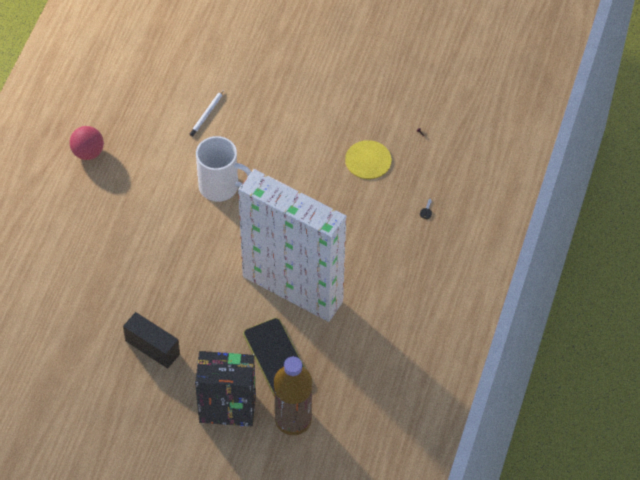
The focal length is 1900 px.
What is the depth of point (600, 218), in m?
4.628
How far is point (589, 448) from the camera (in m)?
4.296
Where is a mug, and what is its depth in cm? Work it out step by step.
Position in the image: (218, 168)
Endpoints: (201, 143), (233, 193)
Span in pixels = √((233 - 201)² + (193 - 143)²) = 59 px
Real span ≈ 11.7 cm
Depth = focal length · real span / span in pixels = 1900 · 11.7 / 59 = 376.8 cm
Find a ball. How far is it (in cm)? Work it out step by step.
Position in the image: (86, 142)
Endpoints: (69, 143), (103, 143)
Span in pixels = 103 - 69 = 34 px
Real span ≈ 6.5 cm
Depth = focal length · real span / span in pixels = 1900 · 6.5 / 34 = 363.2 cm
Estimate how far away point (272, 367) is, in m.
3.455
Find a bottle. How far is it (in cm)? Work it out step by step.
Position in the image: (293, 398)
Endpoints: (274, 396), (311, 396)
Span in pixels = 311 - 274 = 37 px
Real span ≈ 6.4 cm
Depth = focal length · real span / span in pixels = 1900 · 6.4 / 37 = 328.6 cm
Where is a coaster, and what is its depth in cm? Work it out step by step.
Position in the image: (368, 159)
Endpoints: (345, 159), (390, 159)
Span in pixels = 390 - 345 = 45 px
Real span ≈ 8.8 cm
Depth = focal length · real span / span in pixels = 1900 · 8.8 / 45 = 371.6 cm
